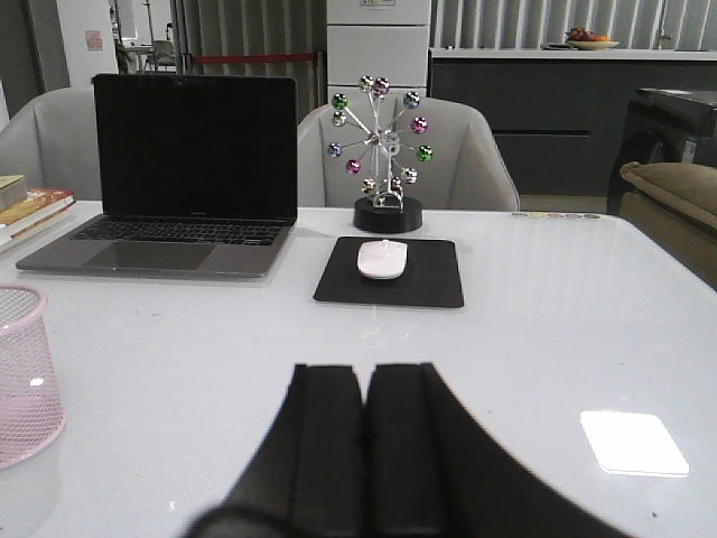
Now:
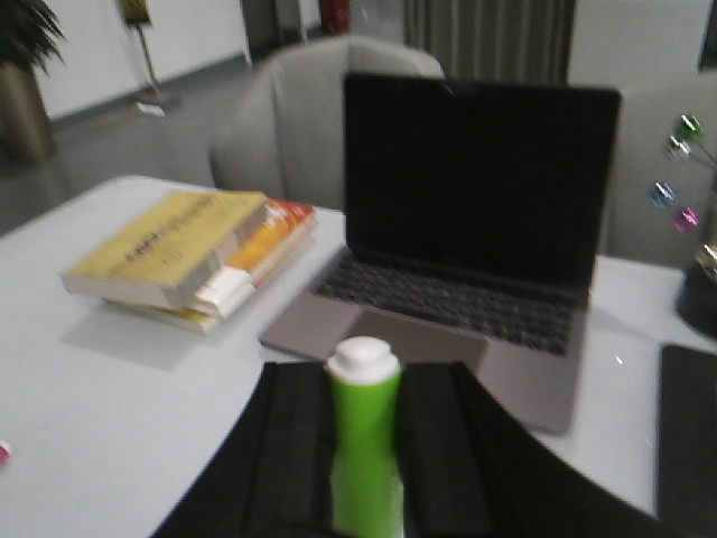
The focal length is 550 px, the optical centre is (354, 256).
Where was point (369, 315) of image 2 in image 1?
[120, 244]
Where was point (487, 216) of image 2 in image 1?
[215, 171]
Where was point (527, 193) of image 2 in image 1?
[240, 149]
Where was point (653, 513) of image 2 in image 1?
[314, 299]
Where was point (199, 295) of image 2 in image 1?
out of view
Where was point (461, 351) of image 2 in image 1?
[194, 252]
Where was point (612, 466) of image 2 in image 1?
[292, 286]
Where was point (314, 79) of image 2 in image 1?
[74, 110]
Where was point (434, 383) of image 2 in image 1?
on the gripper
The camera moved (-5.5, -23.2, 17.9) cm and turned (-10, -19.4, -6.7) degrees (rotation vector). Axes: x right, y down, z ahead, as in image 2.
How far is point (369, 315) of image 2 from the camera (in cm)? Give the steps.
Same point in image 1: (120, 244)
Lens distortion: small
Corrected for the turn = (120, 244) rotated by (10, 19.4, 6.7) degrees = (324, 135)
Parallax in y = 135 - 315 = -180 px
Pixels from centre = 135 - 256 = -121 px
Depth = (focal length * move down - pixels from centre * move ahead) / parallax = (550 * (-23.2) - (-121) * 17.9) / (-180) = (-12760 - (-2165.9)) / (-180) = -10594.1 / (-180) = 58.9 cm
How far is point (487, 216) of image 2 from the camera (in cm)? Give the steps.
Same point in image 1: (215, 171)
Lens distortion: small
Corrected for the turn = (215, 171) rotated by (10, 19.4, 6.7) degrees = (419, 66)
Parallax in y = 66 - 216 = -150 px
Pixels from centre = 66 - 256 = -190 px
Depth = (focal length * move down - pixels from centre * move ahead) / parallax = (550 * (-23.2) - (-190) * 17.9) / (-150) = (-12760 - (-3401)) / (-150) = -9359 / (-150) = 62.4 cm
